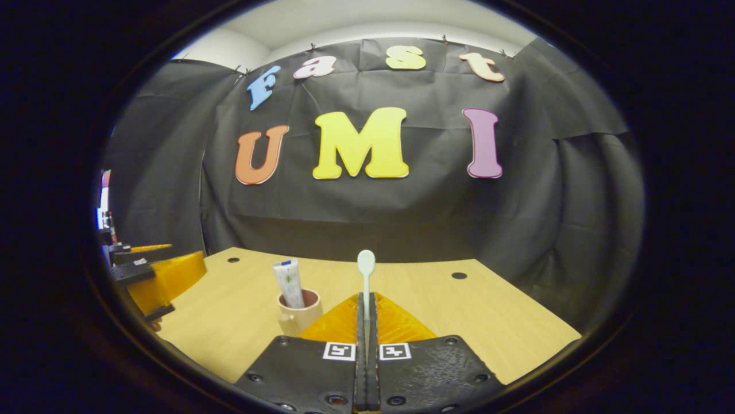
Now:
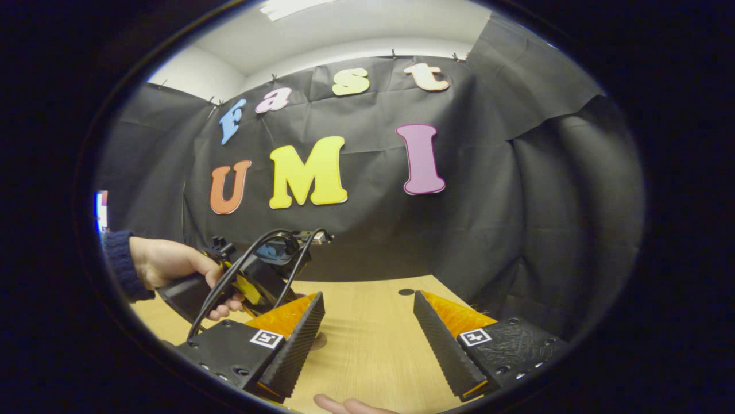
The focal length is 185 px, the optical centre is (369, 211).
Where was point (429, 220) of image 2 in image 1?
[485, 204]
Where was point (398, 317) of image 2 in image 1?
[462, 301]
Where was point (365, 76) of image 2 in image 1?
[420, 54]
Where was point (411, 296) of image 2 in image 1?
[466, 281]
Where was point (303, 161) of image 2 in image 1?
[357, 129]
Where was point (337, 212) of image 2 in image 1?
[395, 187]
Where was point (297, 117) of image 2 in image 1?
[347, 84]
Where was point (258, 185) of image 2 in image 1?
[297, 153]
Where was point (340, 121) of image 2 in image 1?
[398, 93]
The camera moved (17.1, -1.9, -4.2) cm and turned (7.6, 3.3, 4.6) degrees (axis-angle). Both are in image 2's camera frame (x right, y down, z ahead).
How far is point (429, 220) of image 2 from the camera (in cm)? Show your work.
In image 1: (485, 204)
Lens distortion: too large to triangulate
Depth by eye ≈ 65.7 cm
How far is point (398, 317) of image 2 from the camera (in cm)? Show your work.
In image 1: (462, 301)
Lens distortion: too large to triangulate
Depth by eye ≈ 40.7 cm
